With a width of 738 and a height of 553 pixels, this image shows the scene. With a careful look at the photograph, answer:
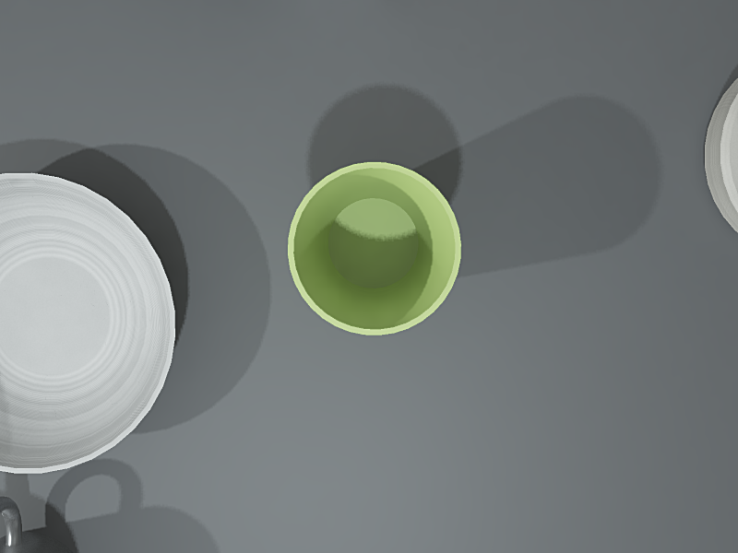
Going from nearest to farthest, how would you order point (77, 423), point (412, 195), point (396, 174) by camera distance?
point (396, 174)
point (412, 195)
point (77, 423)

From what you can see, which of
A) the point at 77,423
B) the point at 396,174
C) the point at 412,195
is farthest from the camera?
the point at 77,423

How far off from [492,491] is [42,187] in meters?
0.340

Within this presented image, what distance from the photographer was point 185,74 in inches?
23.37

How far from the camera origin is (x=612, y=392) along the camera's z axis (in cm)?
60.7

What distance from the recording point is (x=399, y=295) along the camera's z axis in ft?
1.832

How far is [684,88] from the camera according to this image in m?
0.595

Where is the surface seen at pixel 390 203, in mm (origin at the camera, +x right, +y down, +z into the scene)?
(14, -47, 595)

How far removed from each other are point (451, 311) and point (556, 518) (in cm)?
15.3

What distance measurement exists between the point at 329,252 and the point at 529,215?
0.425 ft

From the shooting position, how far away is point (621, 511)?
24.09 inches

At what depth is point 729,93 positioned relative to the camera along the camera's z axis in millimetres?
580

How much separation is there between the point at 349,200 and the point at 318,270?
56 mm

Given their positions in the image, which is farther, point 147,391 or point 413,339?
point 413,339

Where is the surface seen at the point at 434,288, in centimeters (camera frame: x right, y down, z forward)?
(3.6, 0.7, 51.0)

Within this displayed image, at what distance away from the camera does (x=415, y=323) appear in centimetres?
49.2

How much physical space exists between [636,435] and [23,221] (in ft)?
1.356

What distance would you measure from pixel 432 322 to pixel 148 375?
0.595 ft

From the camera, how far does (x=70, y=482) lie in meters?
0.610

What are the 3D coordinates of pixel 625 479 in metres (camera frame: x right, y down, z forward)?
(0.167, 0.133, 0.610)

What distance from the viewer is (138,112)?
1.953ft

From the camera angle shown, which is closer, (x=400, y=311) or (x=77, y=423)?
(x=400, y=311)

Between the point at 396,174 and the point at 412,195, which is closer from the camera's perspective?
the point at 396,174
